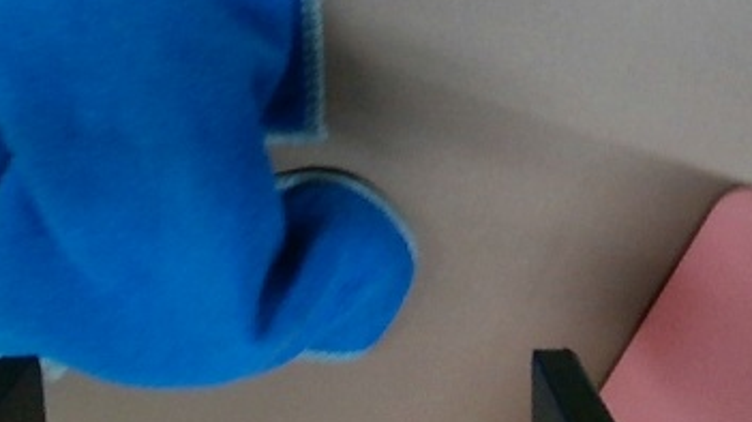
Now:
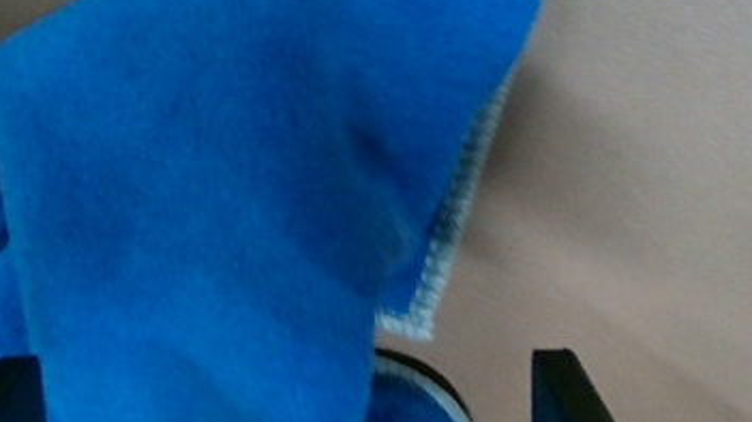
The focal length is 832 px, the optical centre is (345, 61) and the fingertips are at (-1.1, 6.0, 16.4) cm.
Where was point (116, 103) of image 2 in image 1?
[43, 16]
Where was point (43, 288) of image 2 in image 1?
[33, 154]
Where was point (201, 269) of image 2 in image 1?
[128, 105]
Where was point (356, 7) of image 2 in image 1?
out of view
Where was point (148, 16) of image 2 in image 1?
out of view
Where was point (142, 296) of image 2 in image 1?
[99, 140]
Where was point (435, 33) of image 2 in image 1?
out of view
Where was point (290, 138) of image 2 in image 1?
out of view
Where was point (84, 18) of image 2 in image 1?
out of view
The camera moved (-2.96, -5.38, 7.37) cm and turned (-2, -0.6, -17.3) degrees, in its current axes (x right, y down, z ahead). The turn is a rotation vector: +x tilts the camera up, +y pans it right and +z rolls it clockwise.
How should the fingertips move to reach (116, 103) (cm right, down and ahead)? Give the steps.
Same point in image 1: (43, 16)
Lens distortion: small
With the camera's turn undone = (43, 16) rotated by (2, 0.6, 17.3) degrees = (83, -99)
Shift in y = -99 − 103 = -202 px
Pixels from centre = -99 − 61 = -160 px
Depth = (focal length × move down − pixels from centre × move ahead) / shift = (832 × (-5.38) − (-160) × 7.37) / (-202) = (-4476.16 − (-1179.2)) / (-202) = -3296.96 / (-202) = 16.3 cm
Right of the camera = (x − centre x) × depth / focal length = (116 − 345) × 16.3 / 832 = -4.5 cm
Down from the camera = (y − centre y) × depth / focal length = (103 − 61) × 16.3 / 832 = 0.8 cm
Offset = (right, down, depth) − fingertips = (-4.5, 0.8, 16.3) − (-1.1, 6.0, 16.4) = (-3.4, -5.2, -0.1) cm
Would closing now pinch that exact spot? no
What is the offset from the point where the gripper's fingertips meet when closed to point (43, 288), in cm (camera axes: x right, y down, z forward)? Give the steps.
Same point in image 1: (33, 154)
Lens distortion: small
With the camera's turn undone = (33, 154) rotated by (2, 0.6, 17.3) degrees = (34, 30)
Shift in y = 30 − 288 = -258 px
Pixels from centre = 30 − 61 = -31 px
Depth = (focal length × move down − pixels from centre × move ahead) / shift = (832 × (-5.38) − (-31) × 7.37) / (-258) = (-4476.16 − (-228.47)) / (-258) = -4247.69 / (-258) = 16.5 cm
Right of the camera = (x − centre x) × depth / focal length = (43 − 345) × 16.5 / 832 = -6.0 cm
Down from the camera = (y − centre y) × depth / focal length = (288 − 61) × 16.5 / 832 = 4.5 cm
Offset = (right, down, depth) − fingertips = (-6.0, 4.5, 16.5) − (-1.1, 6.0, 16.4) = (-4.9, -1.5, 0.1) cm
Would closing now pinch that exact spot? maybe
